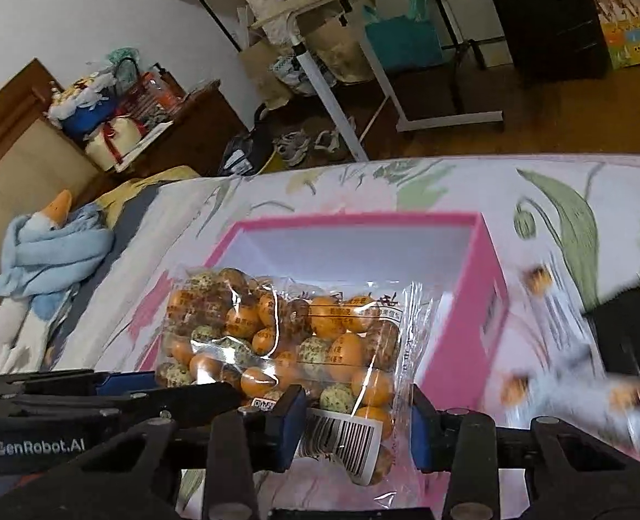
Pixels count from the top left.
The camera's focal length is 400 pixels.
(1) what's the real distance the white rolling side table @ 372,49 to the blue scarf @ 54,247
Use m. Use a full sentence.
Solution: The direct distance between the white rolling side table @ 372,49 and the blue scarf @ 54,247 works out to 1.096 m.
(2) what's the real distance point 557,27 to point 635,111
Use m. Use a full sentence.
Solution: The direct distance between point 557,27 and point 635,111 works out to 0.388 m.
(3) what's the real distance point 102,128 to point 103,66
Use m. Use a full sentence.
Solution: The direct distance between point 102,128 and point 103,66 works out to 0.270 m.
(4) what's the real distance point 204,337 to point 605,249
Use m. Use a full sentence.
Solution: The direct distance between point 204,337 and point 605,249 works out to 0.342 m.
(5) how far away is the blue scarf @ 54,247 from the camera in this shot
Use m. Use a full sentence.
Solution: Seen from the camera, the blue scarf @ 54,247 lies at a depth of 0.891 m.
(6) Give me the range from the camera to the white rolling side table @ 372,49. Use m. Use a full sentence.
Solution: Relative to the camera, the white rolling side table @ 372,49 sits at a depth of 1.199 m.
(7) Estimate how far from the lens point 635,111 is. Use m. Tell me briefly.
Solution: The scene depth at point 635,111 is 0.959 m.
